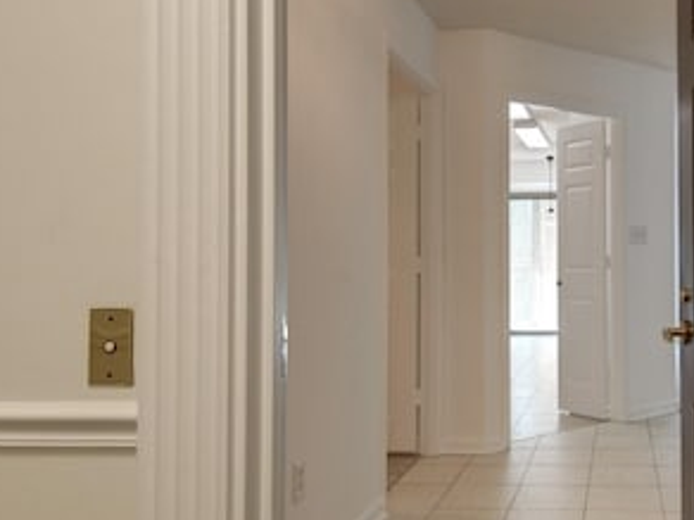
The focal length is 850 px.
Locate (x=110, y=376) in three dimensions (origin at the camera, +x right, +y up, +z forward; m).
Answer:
(-0.31, -0.15, 1.16)

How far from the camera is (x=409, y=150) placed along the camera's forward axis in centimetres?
497

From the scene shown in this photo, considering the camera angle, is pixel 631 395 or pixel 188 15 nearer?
pixel 188 15

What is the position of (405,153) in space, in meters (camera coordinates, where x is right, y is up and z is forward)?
(0.35, 0.64, 4.98)

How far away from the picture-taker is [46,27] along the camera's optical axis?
116 centimetres

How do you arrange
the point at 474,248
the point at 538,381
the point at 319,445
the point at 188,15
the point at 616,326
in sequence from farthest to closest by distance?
the point at 538,381 → the point at 616,326 → the point at 474,248 → the point at 319,445 → the point at 188,15

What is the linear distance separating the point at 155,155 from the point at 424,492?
3.44m

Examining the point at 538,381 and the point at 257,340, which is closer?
the point at 257,340

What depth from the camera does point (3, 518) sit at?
1.19 m

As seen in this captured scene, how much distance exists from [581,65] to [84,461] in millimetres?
4962

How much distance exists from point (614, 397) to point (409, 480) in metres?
2.11

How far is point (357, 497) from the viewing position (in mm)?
3529

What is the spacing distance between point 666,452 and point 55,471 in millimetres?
4492

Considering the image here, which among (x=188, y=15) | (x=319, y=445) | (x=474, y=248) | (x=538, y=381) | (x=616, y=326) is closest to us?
(x=188, y=15)

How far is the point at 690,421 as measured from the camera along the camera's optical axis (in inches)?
85.7

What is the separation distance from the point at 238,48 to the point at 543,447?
14.8 ft

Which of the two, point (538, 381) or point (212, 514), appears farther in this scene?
point (538, 381)

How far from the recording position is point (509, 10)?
4541mm

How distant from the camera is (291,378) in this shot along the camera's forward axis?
281 cm

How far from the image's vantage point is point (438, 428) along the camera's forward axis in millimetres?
4956

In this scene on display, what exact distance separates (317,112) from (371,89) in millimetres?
765

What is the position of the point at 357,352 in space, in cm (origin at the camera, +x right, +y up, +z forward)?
(5, -38, 356)

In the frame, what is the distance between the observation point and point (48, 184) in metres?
1.17
